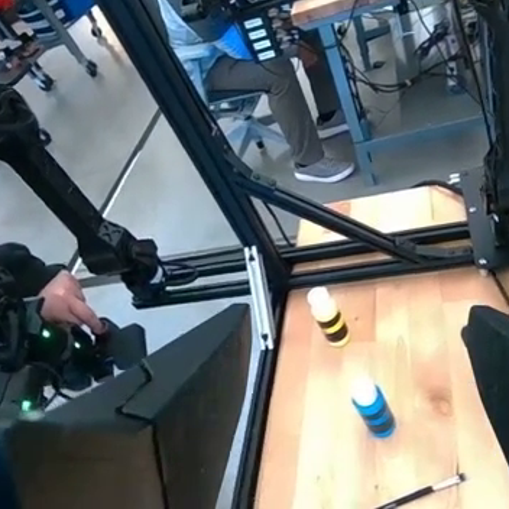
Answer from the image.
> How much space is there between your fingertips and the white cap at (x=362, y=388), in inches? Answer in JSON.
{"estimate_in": 16.0}
